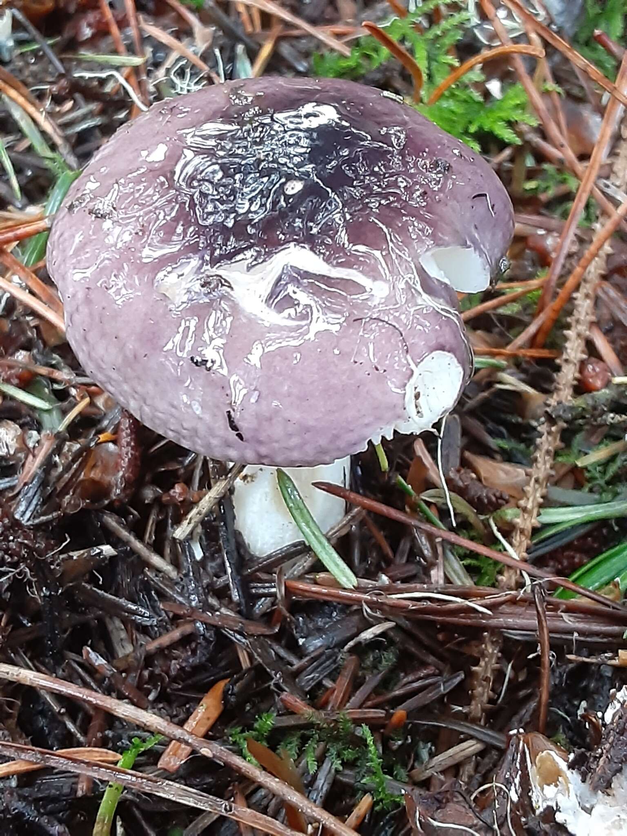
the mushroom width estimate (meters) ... 0.071
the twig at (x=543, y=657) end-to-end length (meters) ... 0.025
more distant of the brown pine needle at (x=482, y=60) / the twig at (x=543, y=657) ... brown pine needle
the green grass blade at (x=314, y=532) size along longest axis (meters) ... 0.026
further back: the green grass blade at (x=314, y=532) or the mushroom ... green grass blade
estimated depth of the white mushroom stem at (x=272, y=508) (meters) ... 0.226
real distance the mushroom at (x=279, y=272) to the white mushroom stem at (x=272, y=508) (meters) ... 0.059
